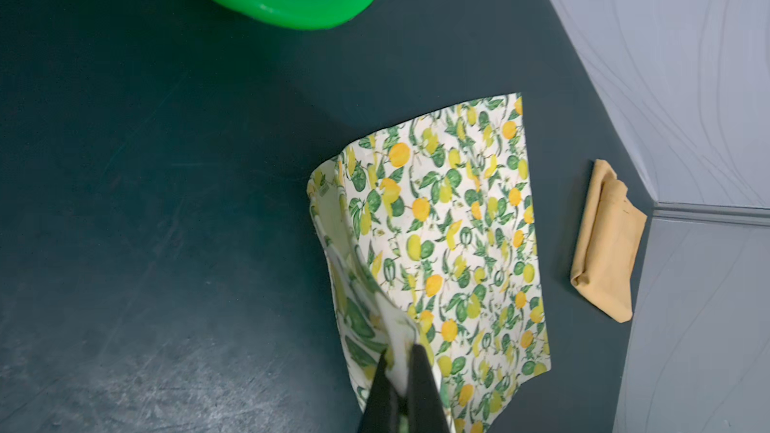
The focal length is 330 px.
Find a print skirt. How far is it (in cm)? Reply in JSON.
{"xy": [466, 232], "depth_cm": 34.0}
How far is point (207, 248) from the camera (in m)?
0.212
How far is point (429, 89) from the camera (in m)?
0.327
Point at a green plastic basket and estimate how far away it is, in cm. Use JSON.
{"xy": [291, 6], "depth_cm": 14.8}
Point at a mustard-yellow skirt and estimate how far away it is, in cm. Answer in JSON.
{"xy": [606, 247], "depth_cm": 52.0}
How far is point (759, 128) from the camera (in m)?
0.505
